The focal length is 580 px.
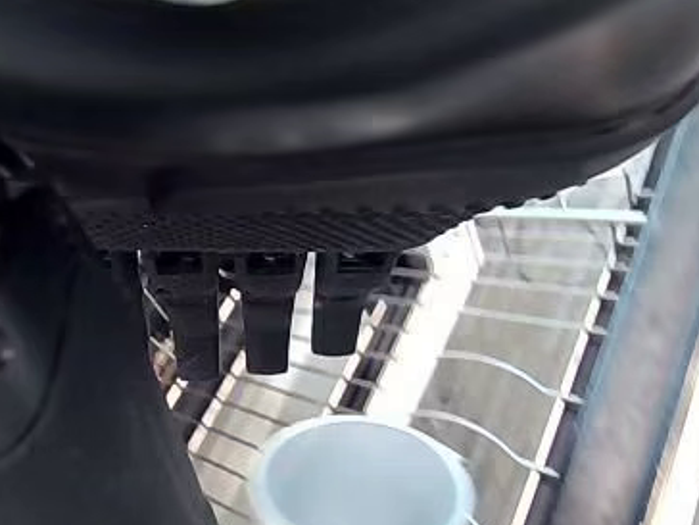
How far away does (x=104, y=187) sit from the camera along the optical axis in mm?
59

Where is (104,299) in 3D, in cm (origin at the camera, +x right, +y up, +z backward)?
(-2.6, -0.4, -5.7)

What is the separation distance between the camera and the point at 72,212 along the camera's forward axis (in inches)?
2.31

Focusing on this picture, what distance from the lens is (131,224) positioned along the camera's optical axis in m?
0.074

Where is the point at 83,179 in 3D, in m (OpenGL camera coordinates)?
(-0.028, 0.009, -0.057)

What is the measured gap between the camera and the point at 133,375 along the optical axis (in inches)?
2.35

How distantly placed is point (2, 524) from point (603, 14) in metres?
0.070

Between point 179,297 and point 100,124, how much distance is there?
104 millimetres

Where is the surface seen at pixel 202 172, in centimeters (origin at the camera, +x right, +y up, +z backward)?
(-1.5, 0.9, -5.9)

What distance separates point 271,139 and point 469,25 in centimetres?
2.0

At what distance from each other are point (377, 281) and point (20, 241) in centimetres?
10.3

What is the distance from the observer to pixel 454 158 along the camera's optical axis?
0.066 metres

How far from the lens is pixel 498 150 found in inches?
2.61

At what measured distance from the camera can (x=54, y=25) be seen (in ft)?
0.145

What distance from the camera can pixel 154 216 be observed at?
7.1 centimetres

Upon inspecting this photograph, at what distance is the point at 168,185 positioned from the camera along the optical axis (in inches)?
2.41
